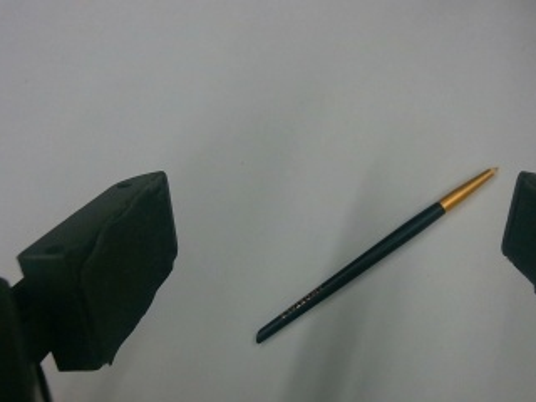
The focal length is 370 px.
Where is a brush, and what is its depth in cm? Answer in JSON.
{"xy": [374, 257], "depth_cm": 17.7}
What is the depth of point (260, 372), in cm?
16.3
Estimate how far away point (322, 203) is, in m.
0.192
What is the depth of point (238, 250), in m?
0.184
